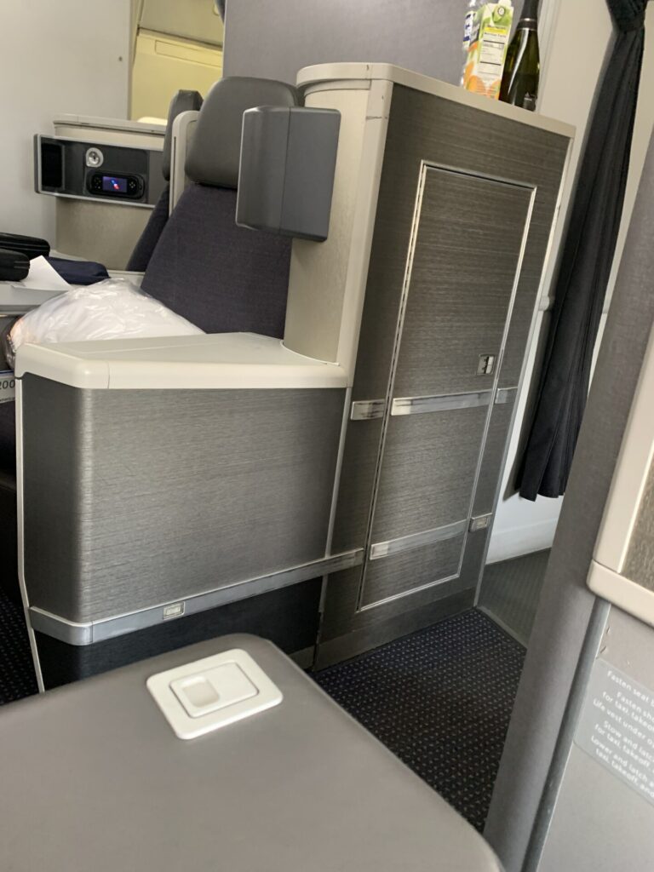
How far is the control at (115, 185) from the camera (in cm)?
210.7
